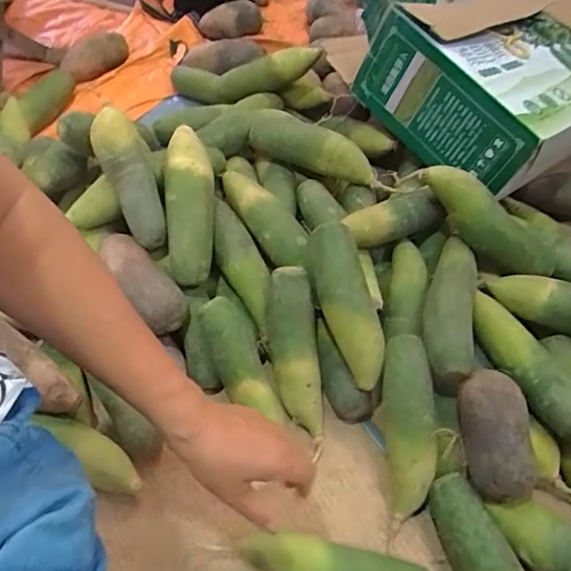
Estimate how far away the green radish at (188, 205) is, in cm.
66.1
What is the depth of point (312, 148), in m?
0.737
